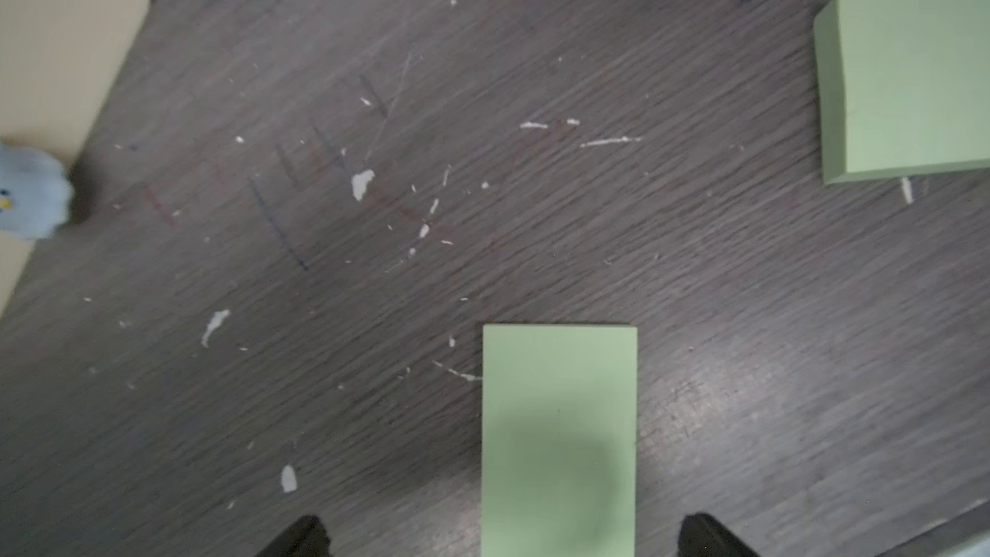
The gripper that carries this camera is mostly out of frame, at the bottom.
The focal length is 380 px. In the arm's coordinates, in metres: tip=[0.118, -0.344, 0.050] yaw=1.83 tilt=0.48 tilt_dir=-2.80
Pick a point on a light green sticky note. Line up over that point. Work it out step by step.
Light green sticky note: pixel (560, 373)
Going straight down, the gripper lands at: (502, 480)
Gap right in the image ≈ 0.020 m
Gap up in the image ≈ 0.034 m
Image right, in the arm's axes = (cos(yaw), sin(yaw)) = (cos(1.83), sin(1.83)) = (-0.256, 0.967)
Image up, in the arm's axes = (-sin(yaw), cos(yaw)) = (-0.967, -0.256)
Move = gap right · image right + gap up · image up = 0.020 · (-0.256, 0.967) + 0.034 · (-0.967, -0.256) = (-0.038, 0.011) m
New position = tip + move = (0.118, -0.344) + (-0.038, 0.011) = (0.080, -0.333) m
Distance to move = √((-0.038)² + 0.011²) = 0.040 m
Already lined up (within 0.02 m)? 0.040 ≥ 0.02, so no
